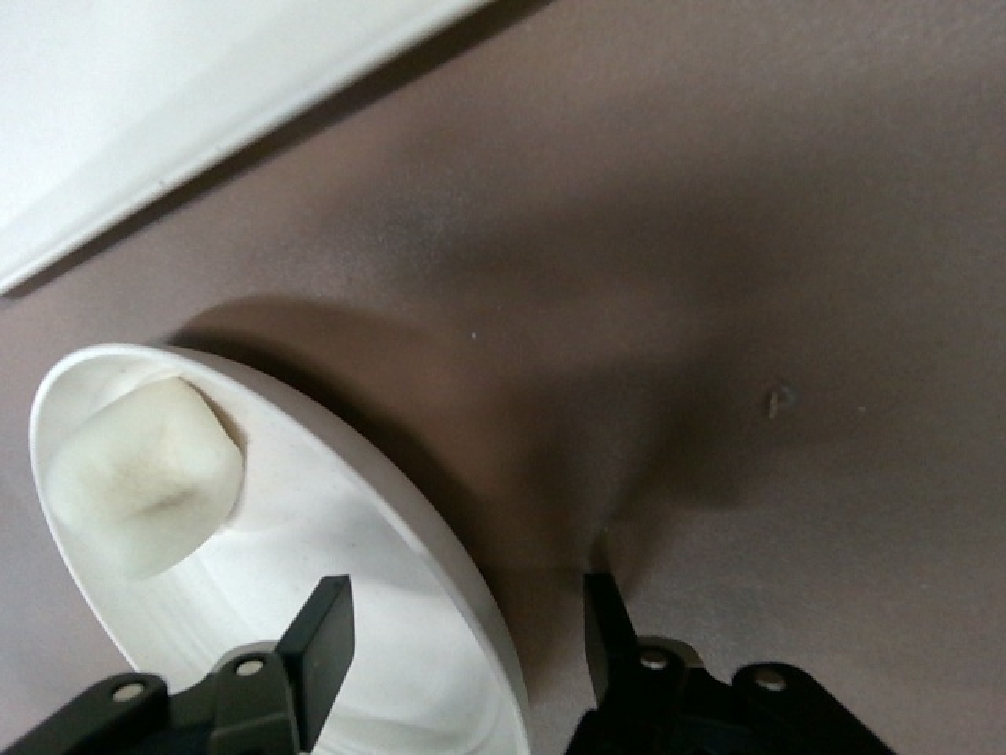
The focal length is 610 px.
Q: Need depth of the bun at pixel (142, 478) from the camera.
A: approximately 184 mm
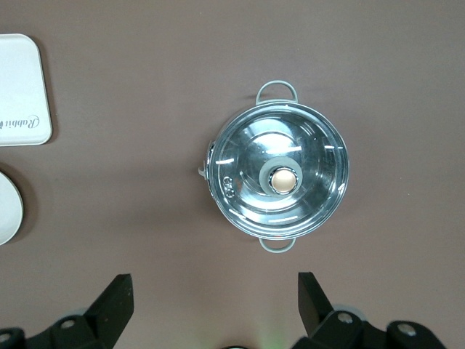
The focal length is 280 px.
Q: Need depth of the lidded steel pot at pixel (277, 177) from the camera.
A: approximately 435 mm
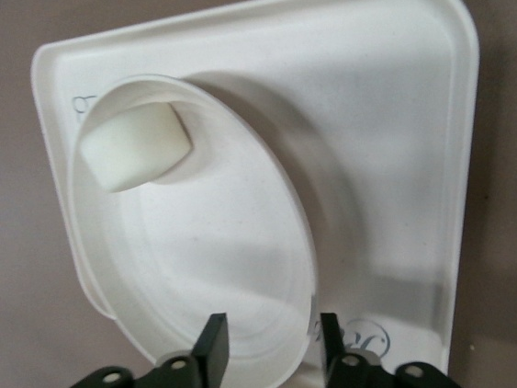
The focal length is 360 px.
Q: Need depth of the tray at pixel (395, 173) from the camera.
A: approximately 159 mm
